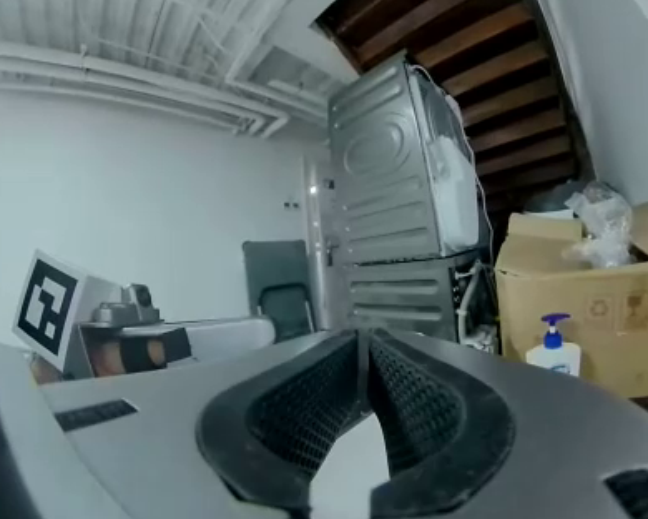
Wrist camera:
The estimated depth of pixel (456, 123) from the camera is 37.8in.
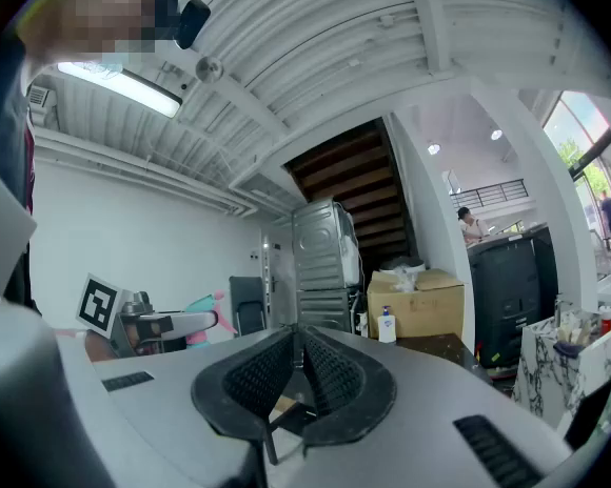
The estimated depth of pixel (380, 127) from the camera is 55.2in.
